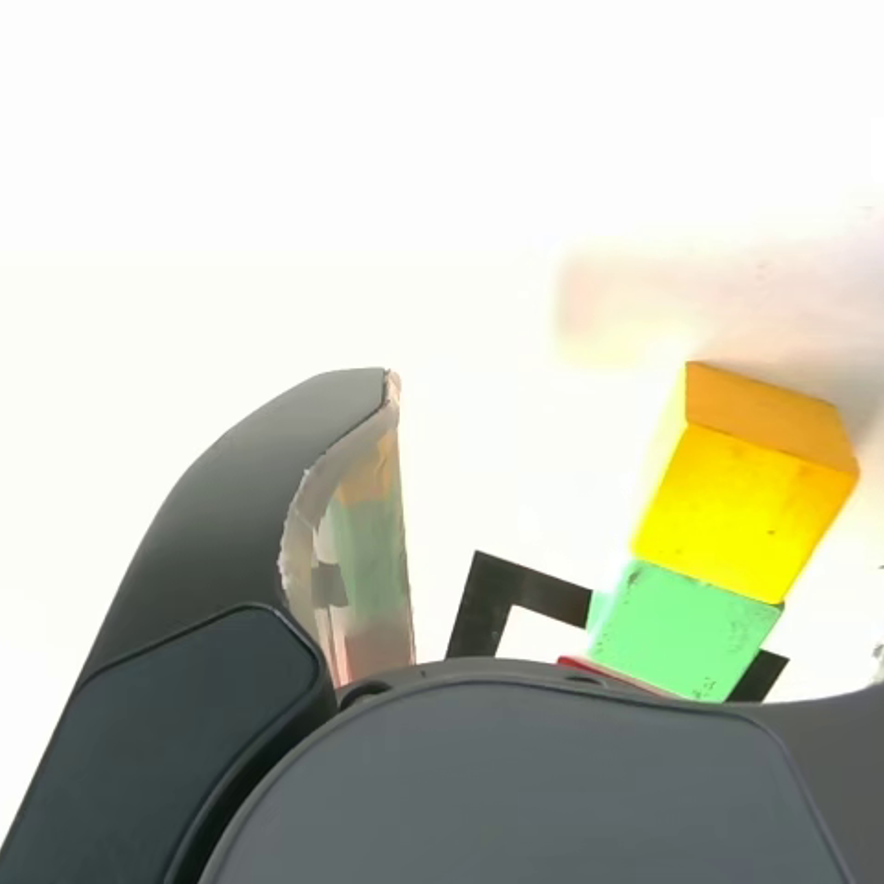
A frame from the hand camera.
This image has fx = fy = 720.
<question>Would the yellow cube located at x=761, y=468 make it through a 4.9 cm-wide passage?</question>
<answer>yes</answer>
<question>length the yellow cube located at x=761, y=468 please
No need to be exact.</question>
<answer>5 cm</answer>
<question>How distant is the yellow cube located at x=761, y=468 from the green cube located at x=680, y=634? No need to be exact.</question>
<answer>6 cm</answer>
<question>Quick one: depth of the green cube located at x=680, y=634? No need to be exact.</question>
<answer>19 cm</answer>
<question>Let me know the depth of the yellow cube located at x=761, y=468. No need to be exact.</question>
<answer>16 cm</answer>
